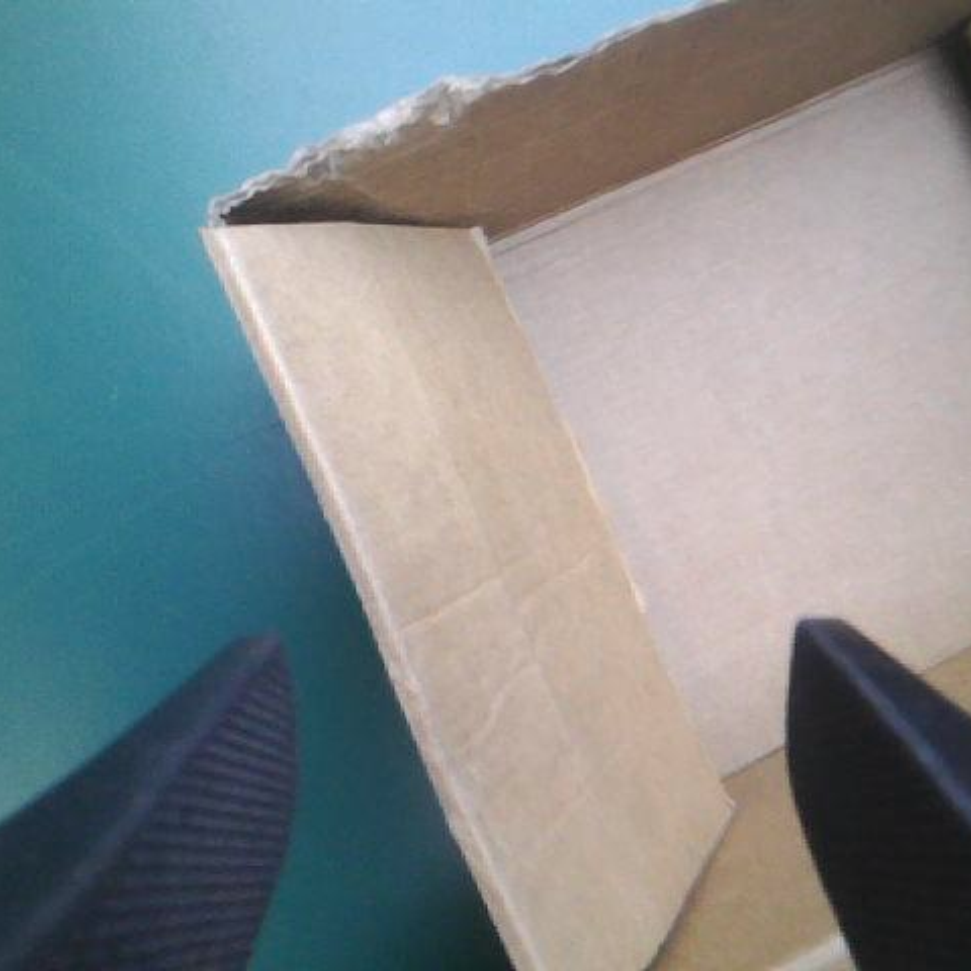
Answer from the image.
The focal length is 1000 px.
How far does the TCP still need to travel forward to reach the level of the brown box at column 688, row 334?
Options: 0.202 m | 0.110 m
0.202 m
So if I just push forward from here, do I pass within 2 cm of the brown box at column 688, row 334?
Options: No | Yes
No
